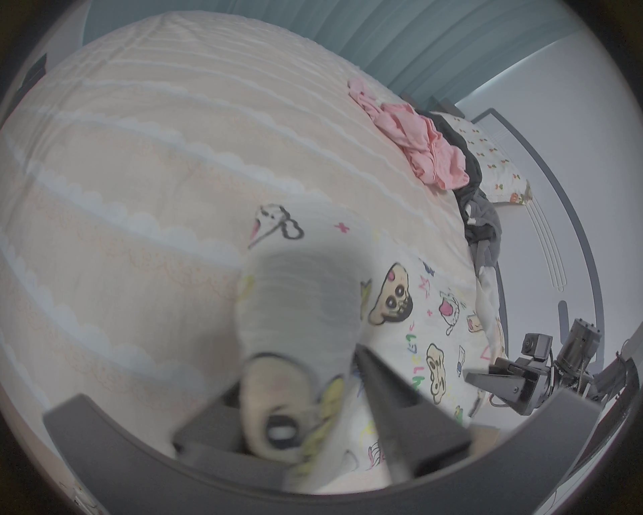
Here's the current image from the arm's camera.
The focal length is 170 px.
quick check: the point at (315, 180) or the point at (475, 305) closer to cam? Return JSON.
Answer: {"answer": "point at (315, 180)"}
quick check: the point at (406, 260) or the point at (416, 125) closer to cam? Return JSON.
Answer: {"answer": "point at (406, 260)"}
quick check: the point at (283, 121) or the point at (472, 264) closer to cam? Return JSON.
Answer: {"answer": "point at (283, 121)"}
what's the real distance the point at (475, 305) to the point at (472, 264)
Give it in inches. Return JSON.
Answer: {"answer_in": 4.9}
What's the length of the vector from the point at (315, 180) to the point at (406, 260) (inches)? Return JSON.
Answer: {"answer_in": 4.7}
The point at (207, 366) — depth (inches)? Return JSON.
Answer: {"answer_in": 3.0}
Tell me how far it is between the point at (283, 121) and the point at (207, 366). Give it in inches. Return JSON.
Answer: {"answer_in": 9.4}
